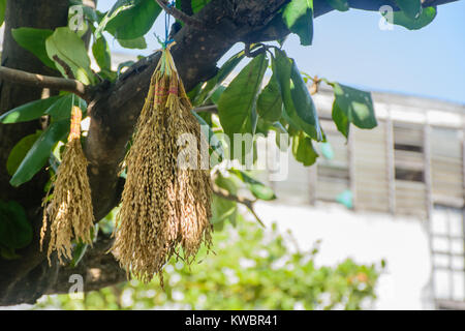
(1) Quick check: how far is the hanging rice paddy bundle at x=162, y=181 from the green leaf at x=296, y=96 in meters?
Solution: They're about 0.32 metres apart.
(2) What's the overall length of the green leaf at x=296, y=96 in meters?
Solution: My estimate is 0.18 metres.
(3) How far into the scene is the hanging rice paddy bundle at x=162, y=181, counting from the camera in meters?
Solution: 1.56 metres, roughly.
